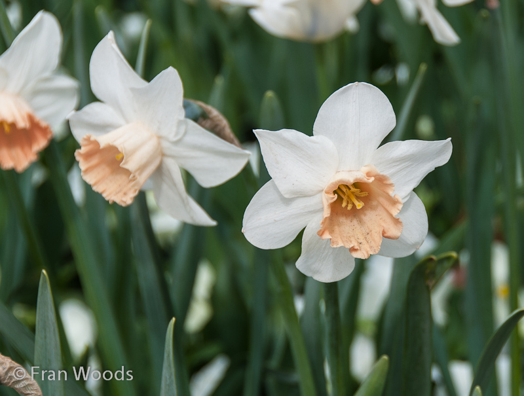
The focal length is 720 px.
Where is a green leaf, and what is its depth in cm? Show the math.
Location: (418, 332)
Edges: (415, 393), (420, 261)
Size in pixels = sqrt((420 - 415)^2 + (393 - 261)^2) = 132 px
True size: about 5.8 cm
Distance from the camera = focal length * true size / size in pixels = 720 * 5.8 / 132 = 31.6 cm
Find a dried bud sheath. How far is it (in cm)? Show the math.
Location: (217, 124)
Edges: (191, 99), (241, 148)
Size in pixels = sqrt((241 - 191)^2 + (148 - 99)^2) = 70 px
True size: about 3.0 cm
Distance from the camera = focal length * true size / size in pixels = 720 * 3.0 / 70 = 30.9 cm
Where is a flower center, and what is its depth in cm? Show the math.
Location: (360, 220)
Edges: (355, 256), (366, 165)
Size in pixels = sqrt((366 - 355)^2 + (256 - 165)^2) = 92 px
True size: about 3.5 cm
Distance from the camera = focal length * true size / size in pixels = 720 * 3.5 / 92 = 27.4 cm
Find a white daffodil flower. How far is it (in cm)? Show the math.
Location: (342, 186)
Edges: (260, 247), (449, 139)
Size in pixels = sqrt((449 - 260)^2 + (247 - 139)^2) = 218 px
True size: about 8.2 cm
Distance from the camera = focal length * true size / size in pixels = 720 * 8.2 / 218 = 27.1 cm
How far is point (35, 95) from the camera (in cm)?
36.0
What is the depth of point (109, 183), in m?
0.316
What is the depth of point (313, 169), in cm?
27.5
